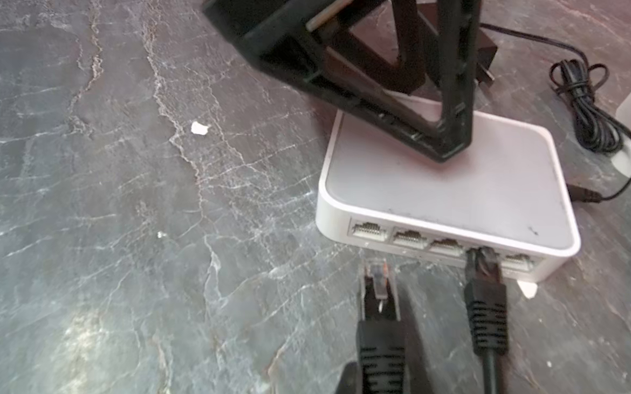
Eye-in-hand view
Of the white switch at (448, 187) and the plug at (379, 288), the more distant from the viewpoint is the white switch.
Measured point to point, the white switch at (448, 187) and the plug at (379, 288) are 2 in apart.
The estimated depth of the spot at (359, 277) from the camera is 6 in.
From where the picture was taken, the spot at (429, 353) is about 5 in away.
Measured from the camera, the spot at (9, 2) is 9 in away.
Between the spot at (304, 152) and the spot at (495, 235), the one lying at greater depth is the spot at (304, 152).
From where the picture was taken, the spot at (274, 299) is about 5 in away.
